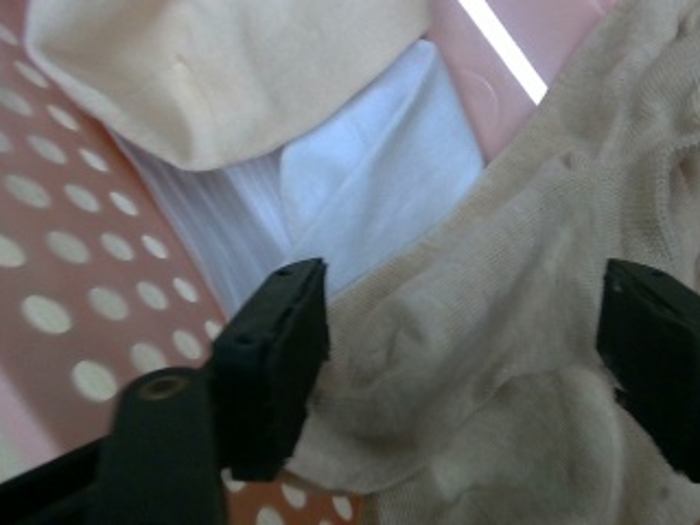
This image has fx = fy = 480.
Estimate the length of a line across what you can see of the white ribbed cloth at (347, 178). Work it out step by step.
True size ≈ 9.5 cm
Edges: (178, 232), (472, 139)
Apparent size = √((472 - 178)² + (232 - 139)²) = 308 px
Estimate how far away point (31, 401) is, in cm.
7.4
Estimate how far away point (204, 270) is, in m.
0.146
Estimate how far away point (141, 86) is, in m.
0.126
